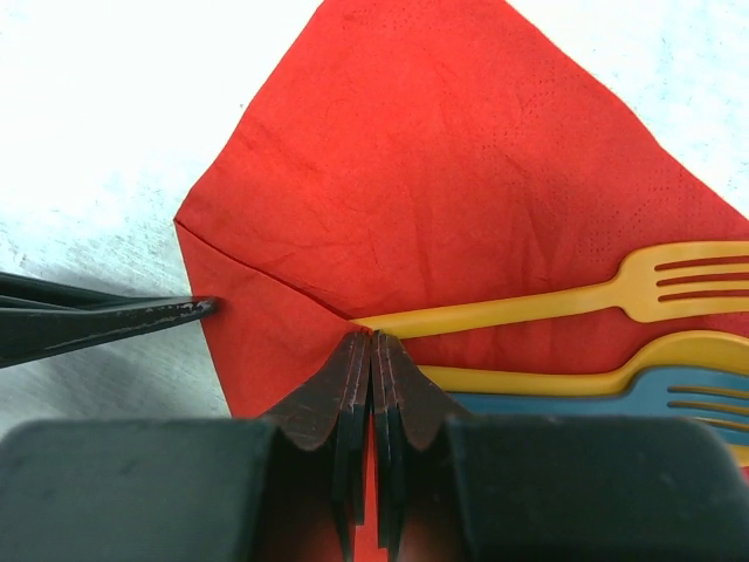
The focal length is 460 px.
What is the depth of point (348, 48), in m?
0.139
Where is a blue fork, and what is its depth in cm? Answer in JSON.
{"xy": [710, 397], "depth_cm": 13.6}
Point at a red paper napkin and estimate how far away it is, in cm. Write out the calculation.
Pixel: (425, 157)
Endpoints: (181, 246), (611, 93)
Size in the image = sqrt((611 - 181)**2 + (246 - 93)**2) = 456 px
True size ~ 14.3 cm
Depth = focal length * true size / size in the image = 460 * 14.3 / 456 = 14.4 cm
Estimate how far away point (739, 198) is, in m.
0.130
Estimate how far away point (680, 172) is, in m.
0.131
